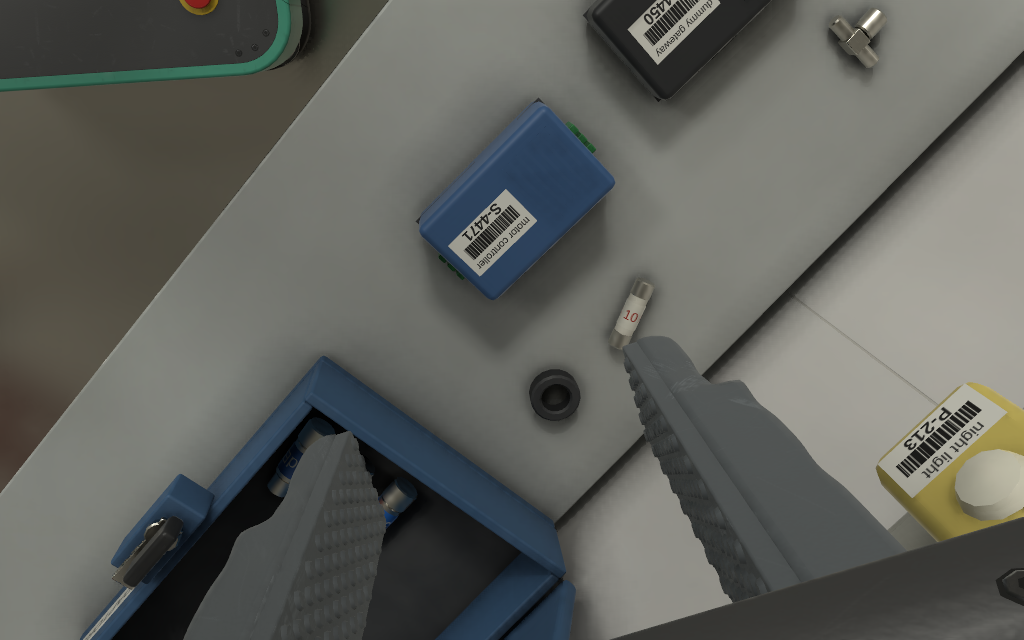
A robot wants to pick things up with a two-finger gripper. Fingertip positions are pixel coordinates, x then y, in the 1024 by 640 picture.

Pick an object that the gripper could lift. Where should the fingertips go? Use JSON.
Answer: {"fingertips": [[462, 147], [559, 244]]}

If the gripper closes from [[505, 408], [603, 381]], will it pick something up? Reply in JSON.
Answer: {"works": true}

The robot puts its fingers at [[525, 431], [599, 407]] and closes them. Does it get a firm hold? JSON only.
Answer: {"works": false, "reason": "slips"}

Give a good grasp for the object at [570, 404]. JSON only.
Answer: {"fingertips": [[515, 404], [590, 379]]}

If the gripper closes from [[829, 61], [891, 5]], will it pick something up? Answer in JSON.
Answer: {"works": true}

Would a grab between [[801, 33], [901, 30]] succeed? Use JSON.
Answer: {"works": true}

